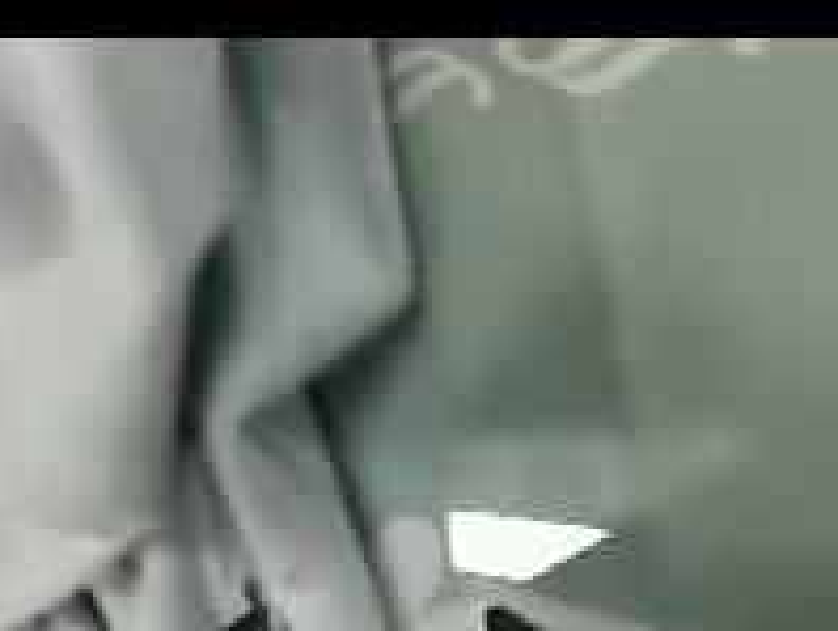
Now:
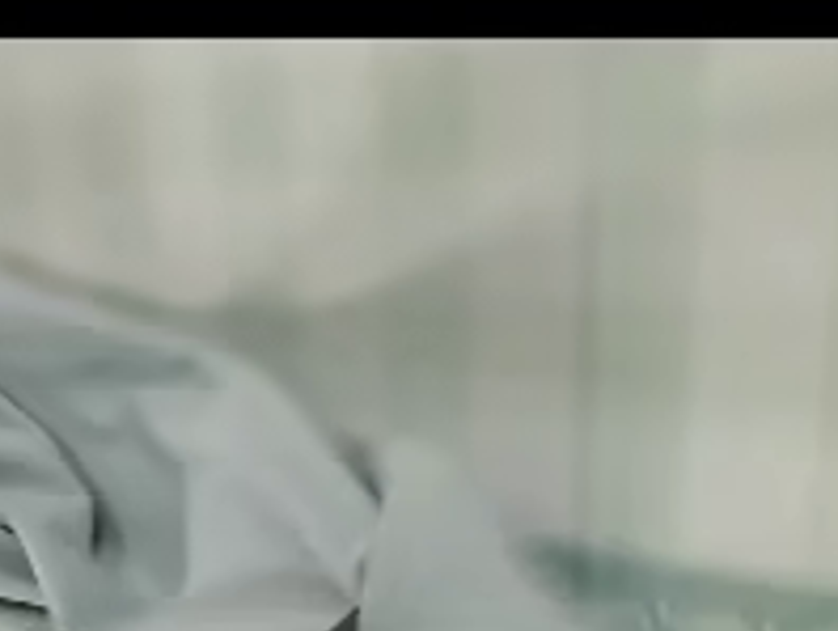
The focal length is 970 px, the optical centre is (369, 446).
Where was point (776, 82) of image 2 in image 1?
out of view
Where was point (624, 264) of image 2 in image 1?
out of view
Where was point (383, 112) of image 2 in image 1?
out of view
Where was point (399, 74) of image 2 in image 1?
out of view
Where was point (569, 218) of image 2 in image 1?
out of view
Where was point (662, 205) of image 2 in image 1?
out of view
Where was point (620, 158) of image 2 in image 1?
out of view
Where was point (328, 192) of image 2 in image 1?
out of view
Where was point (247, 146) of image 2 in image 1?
out of view
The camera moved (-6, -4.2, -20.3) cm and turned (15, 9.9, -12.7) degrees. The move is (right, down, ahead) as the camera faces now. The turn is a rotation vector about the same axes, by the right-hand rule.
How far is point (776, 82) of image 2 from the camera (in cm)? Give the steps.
Match in image 1: out of view, so can't triangulate
Depth by eye ≈ 26.7 cm
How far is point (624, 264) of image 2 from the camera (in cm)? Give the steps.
Match in image 1: out of view, so can't triangulate
Depth by eye ≈ 30.3 cm
